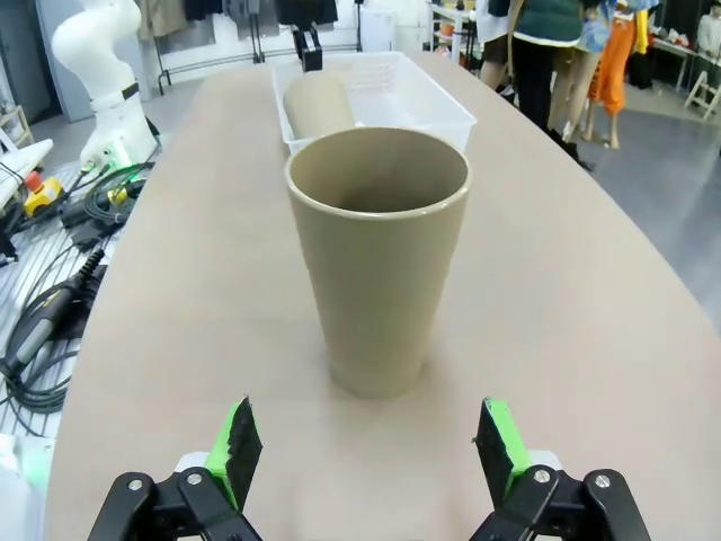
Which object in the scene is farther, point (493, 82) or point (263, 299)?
point (493, 82)

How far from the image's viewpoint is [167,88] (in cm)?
345.6

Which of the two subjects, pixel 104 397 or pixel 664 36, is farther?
pixel 664 36

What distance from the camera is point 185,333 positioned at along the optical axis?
0.316 m

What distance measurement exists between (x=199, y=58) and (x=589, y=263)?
4.137 meters

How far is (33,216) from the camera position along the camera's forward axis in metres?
0.673

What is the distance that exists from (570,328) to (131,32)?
97.1cm

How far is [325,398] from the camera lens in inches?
10.82

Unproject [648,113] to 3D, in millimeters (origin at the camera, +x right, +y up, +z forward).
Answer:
(2756, 1654, 3014)

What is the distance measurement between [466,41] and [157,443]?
304.5 cm

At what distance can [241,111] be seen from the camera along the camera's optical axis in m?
0.652

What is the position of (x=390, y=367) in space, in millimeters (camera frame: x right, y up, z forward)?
(17, -49, 241)

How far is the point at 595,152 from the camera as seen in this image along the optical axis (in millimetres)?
2340

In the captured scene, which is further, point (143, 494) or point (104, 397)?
point (104, 397)

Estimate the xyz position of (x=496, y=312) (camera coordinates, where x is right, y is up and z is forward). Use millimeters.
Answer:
(110, -22, 324)

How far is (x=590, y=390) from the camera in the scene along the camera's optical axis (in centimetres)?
26.7

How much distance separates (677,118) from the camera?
10.022 feet

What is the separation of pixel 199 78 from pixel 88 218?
359.1 cm

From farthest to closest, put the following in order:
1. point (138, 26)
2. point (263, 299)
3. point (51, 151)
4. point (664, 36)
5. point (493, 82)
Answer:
point (664, 36) → point (51, 151) → point (493, 82) → point (138, 26) → point (263, 299)

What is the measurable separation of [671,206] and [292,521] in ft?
8.658

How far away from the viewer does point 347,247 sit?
0.550 ft

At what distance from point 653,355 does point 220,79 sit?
93.4cm

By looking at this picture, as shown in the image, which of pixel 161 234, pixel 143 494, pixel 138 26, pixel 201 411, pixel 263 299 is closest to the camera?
pixel 143 494
